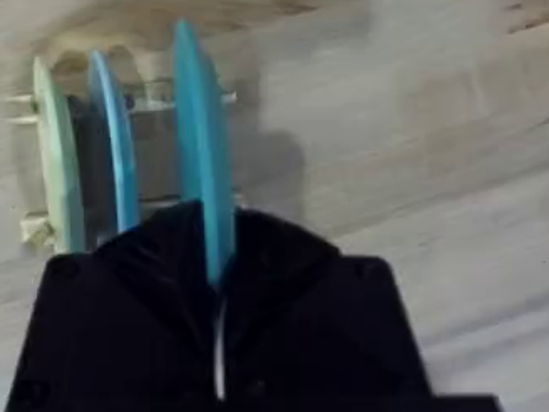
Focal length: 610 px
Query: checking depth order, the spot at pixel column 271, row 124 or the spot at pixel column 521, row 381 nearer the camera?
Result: the spot at pixel column 271, row 124
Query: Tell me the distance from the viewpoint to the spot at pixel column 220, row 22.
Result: roughly 13.7 in
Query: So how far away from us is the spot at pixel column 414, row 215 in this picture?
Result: roughly 15.6 in
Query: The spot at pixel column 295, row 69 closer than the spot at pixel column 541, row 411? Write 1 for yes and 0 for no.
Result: 1
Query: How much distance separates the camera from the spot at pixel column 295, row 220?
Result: roughly 14.9 in
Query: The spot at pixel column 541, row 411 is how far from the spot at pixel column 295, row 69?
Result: roughly 11.2 in
